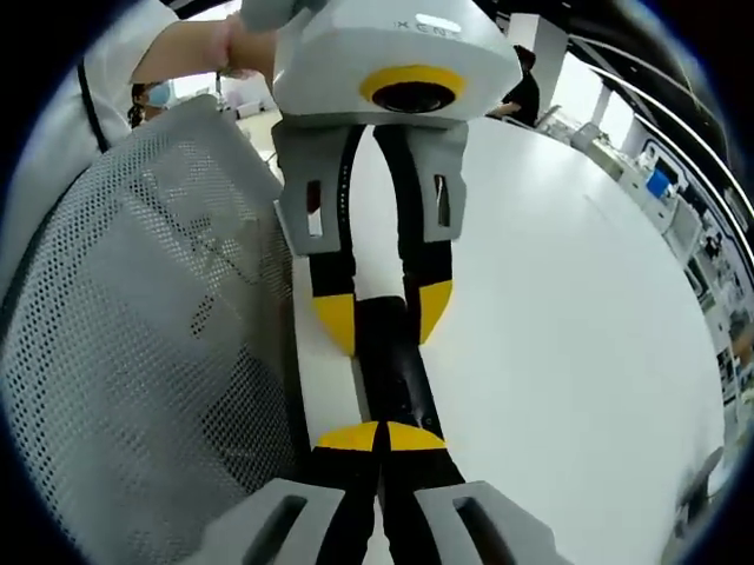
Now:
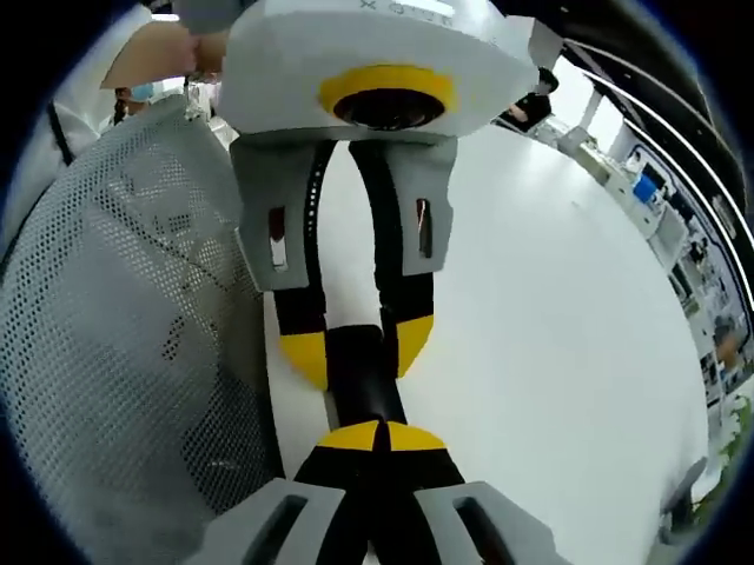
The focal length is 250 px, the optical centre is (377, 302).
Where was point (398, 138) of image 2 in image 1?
[418, 123]
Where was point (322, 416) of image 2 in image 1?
[349, 382]
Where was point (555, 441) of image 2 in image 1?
[572, 419]
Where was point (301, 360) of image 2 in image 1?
[330, 321]
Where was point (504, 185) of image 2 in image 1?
[518, 179]
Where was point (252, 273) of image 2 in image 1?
[289, 240]
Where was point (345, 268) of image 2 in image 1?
[371, 250]
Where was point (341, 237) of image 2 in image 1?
[365, 223]
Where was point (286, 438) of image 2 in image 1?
[313, 406]
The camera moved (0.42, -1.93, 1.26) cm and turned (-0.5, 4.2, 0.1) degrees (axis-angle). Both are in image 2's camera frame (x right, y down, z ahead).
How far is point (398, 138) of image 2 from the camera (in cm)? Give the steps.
Match in image 1: (418, 123)
Lens distortion: too large to triangulate
Estimated depth: about 7.9 cm
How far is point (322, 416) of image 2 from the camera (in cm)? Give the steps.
Match in image 1: (349, 382)
Lens distortion: too large to triangulate
Estimated depth: about 13.7 cm
